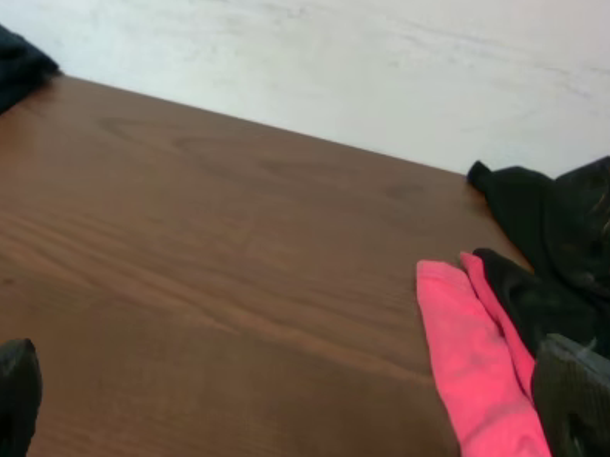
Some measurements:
Determine the lateral and vertical displacement of the end effector required to align it with the cloth located at (488, 405) in the gripper's frame.
(A) 12.4 centimeters right / 17.0 centimeters down
(B) 12.4 centimeters right / 17.0 centimeters up
(C) 12.4 centimeters left / 17.0 centimeters up
(D) 12.4 centimeters left / 17.0 centimeters down
Answer:
A
Along the line the hand is pointing, how far ahead of the fingertips does the cloth located at (488, 405) lie?
(A) 10.0 centimeters
(B) 15.1 centimeters
Answer:
B
